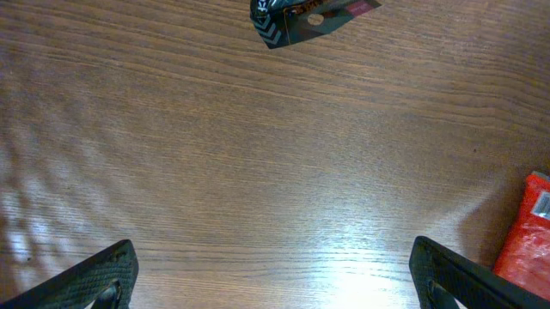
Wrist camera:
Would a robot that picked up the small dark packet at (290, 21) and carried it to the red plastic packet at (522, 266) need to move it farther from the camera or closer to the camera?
farther
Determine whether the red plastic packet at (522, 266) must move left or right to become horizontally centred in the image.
left
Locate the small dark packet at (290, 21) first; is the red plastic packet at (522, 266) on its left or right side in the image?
right
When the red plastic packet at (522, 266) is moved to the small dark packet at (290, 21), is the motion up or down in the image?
up
